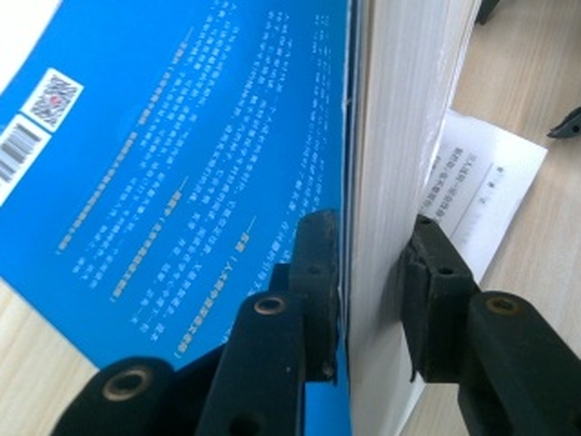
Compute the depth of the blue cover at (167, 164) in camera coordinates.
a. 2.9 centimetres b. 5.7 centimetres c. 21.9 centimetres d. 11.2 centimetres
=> c
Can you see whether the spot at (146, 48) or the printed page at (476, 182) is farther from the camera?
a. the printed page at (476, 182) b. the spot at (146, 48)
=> b
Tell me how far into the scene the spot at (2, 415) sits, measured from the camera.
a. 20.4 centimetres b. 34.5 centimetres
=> a
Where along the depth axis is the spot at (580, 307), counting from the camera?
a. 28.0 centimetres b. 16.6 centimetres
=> b
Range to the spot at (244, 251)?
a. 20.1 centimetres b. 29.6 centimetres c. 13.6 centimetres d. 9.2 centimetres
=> a
